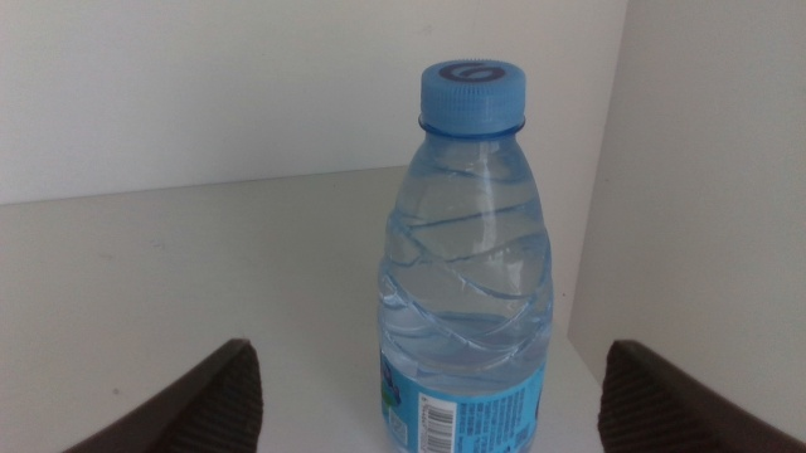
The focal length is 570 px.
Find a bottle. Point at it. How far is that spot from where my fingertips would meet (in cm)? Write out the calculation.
Where the fingertips would meet: at (434, 377), depth ~ 11.9 cm
Bottle: at (466, 296), depth ~ 18.6 cm
Forward = object depth - fingertip depth = 18.6 - 11.9 = 6.7 cm
Right of the fingertips ~ 1.4 cm
Down from the fingertips ~ -0.8 cm
Straight-line distance = sqrt(forward**2 + right**2 + down**2) = sqrt(6.7**2 + 1.4**2 + (-0.8)**2) = 6.9 cm
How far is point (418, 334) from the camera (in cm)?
19.8
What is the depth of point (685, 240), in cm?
43.4
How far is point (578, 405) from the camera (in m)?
0.278
